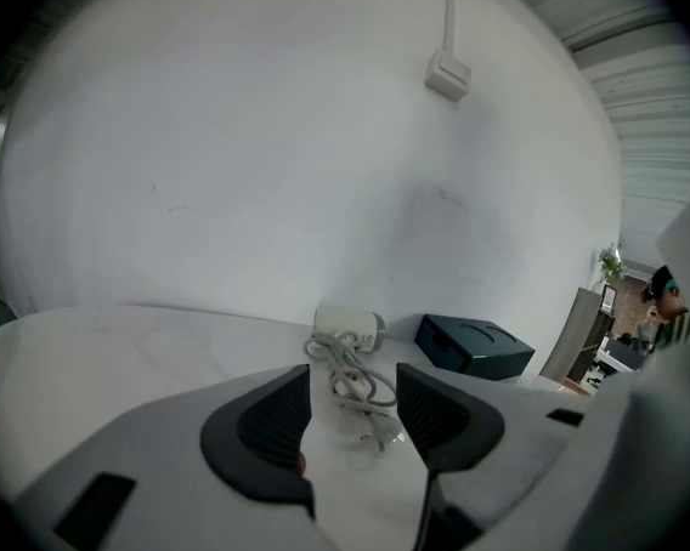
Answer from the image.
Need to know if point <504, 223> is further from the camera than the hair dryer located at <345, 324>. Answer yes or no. Yes.
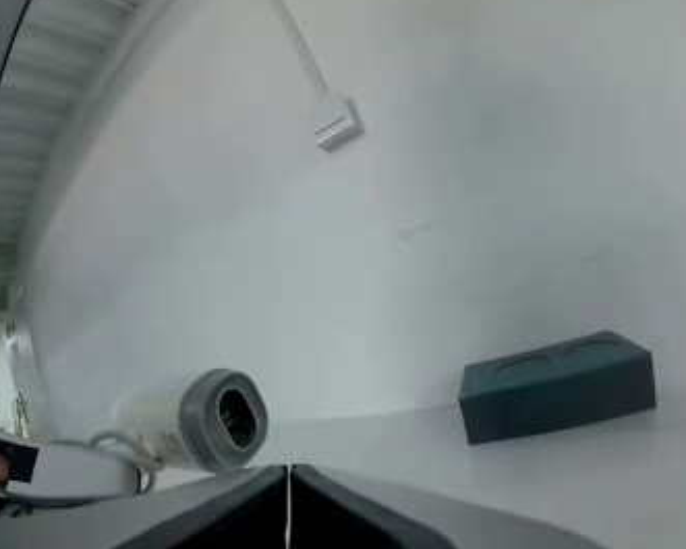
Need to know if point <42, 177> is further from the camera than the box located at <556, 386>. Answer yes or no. Yes.
